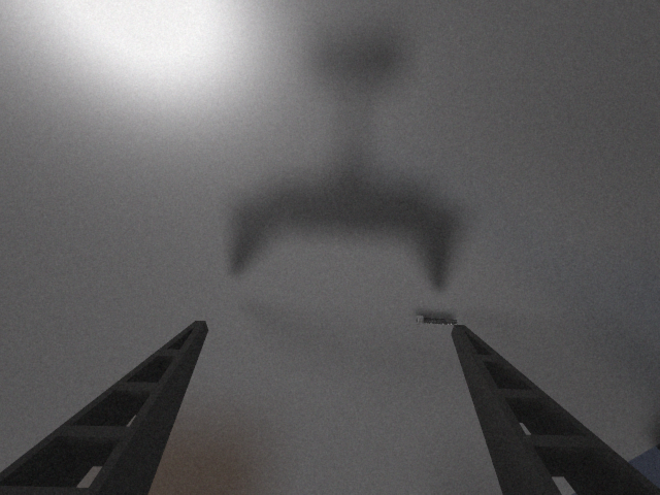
I want to know how far the bolt @ x=434, y=321 is from the camera. I need it in mm. Tell me briefly.
Answer: I'd estimate 140 millimetres.
Pick the nearer of the point at x=47, y=263 and the point at x=551, y=110. Tell me briefly.
Answer: Should be the point at x=551, y=110.
Distance, the point at x=413, y=203 to the point at x=653, y=172, in mm? Tell me briefly.
Answer: Roughly 82 millimetres.
how far away is the point at x=521, y=86 from the bolt @ x=434, y=321
I need it in mm. Tell me briefly.
Answer: Just about 100 millimetres.
From where this photo was taken, how far away is the point at x=413, y=203, in mm? Tell me briefly.
Answer: It's about 112 millimetres away.
